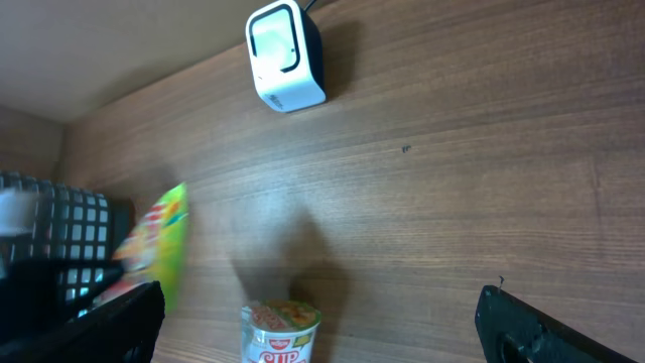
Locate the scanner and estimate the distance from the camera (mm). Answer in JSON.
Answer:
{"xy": [285, 55], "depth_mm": 419}

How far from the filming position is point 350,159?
16.73 inches

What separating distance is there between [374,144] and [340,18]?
0.673 feet

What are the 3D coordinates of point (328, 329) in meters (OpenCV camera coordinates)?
(0.011, 0.182, 0.398)

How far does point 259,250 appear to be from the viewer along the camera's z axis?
47.4 cm

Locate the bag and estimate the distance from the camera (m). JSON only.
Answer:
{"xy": [161, 242], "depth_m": 0.344}

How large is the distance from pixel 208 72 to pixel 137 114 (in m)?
0.222

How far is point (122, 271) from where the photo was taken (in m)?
0.328

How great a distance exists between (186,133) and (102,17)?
0.721ft

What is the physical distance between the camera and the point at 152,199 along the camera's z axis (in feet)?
2.059

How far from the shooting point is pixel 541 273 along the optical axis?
11.88 inches

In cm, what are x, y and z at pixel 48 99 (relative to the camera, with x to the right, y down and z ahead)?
(-63.9, -19.2, 76.4)

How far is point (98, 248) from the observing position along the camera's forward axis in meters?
0.590

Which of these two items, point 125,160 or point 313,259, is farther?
point 125,160

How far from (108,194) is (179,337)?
376 mm

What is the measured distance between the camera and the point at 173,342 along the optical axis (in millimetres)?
529

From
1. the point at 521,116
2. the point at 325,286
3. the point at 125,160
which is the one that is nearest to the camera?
the point at 521,116

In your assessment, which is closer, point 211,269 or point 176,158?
point 211,269

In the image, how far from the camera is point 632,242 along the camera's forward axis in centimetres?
27.4
